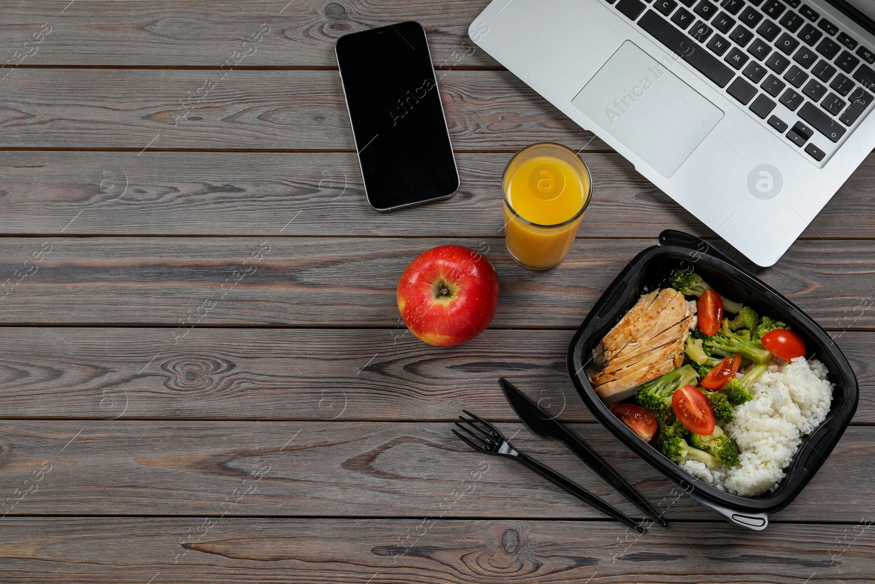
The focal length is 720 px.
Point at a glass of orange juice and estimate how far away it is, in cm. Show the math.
Location: (544, 203)
Endpoints: (533, 269), (554, 144)
Apparent span = √((554 − 533)² + (269 − 144)²) = 127 px
Actual span ≈ 9.8 cm
Depth = focal length × actual span ÷ apparent span = 720 × 9.8 ÷ 127 = 55.6 cm
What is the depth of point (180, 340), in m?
0.610
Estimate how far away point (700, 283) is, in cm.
55.5
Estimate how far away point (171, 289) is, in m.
0.612
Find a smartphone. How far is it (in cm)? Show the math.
Location: (396, 115)
Endpoints: (377, 28), (415, 203)
Apparent span = √((415 − 377)² + (203 − 28)²) = 179 px
Actual span ≈ 15.2 cm
Depth = focal length × actual span ÷ apparent span = 720 × 15.2 ÷ 179 = 61.1 cm
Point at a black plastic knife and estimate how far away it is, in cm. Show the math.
Location: (574, 446)
Endpoints: (499, 382), (665, 522)
Apparent span = √((665 − 499)² + (522 − 382)²) = 217 px
Actual span ≈ 17.7 cm
Depth = focal length × actual span ÷ apparent span = 720 × 17.7 ÷ 217 = 58.7 cm
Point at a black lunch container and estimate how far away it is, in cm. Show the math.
Location: (762, 303)
Endpoints: (628, 264), (809, 479)
Apparent span = √((809 − 628)² + (479 − 264)²) = 281 px
Actual span ≈ 20.8 cm
Depth = focal length × actual span ÷ apparent span = 720 × 20.8 ÷ 281 = 53.3 cm
